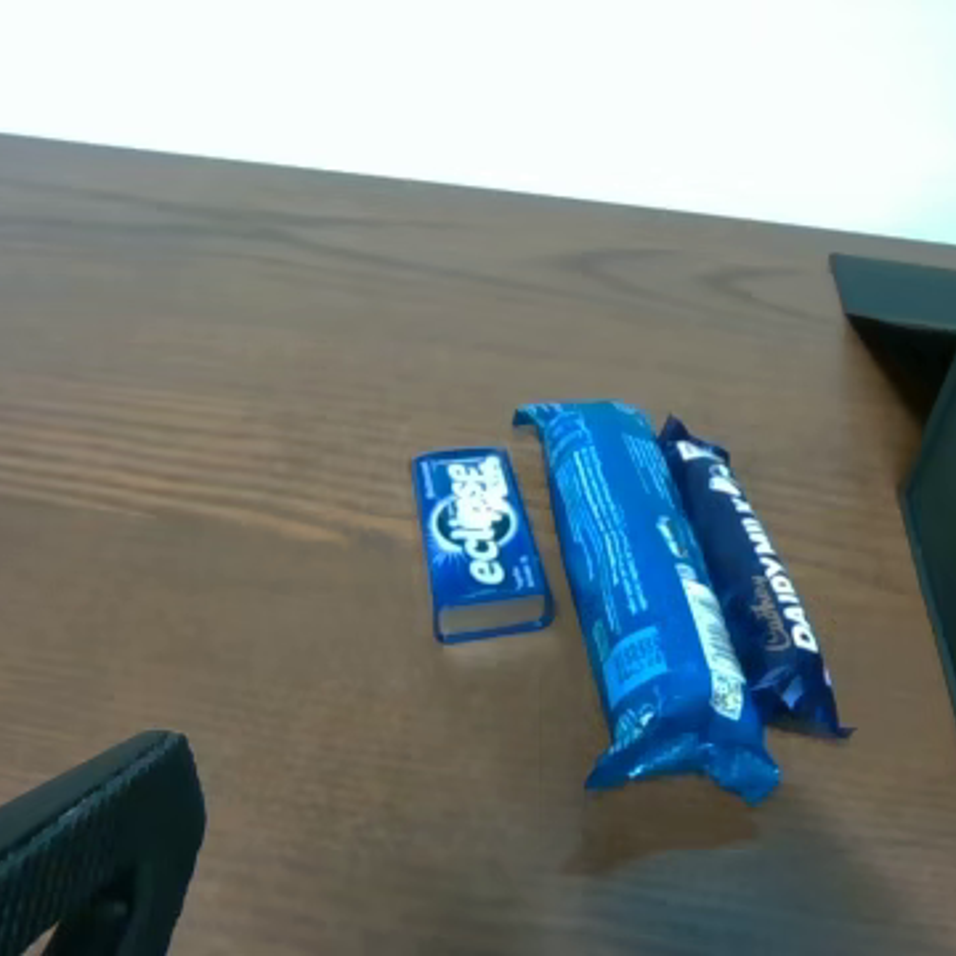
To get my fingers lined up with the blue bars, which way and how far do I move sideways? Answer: Right 19mm.
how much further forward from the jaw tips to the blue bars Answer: Around 150mm.
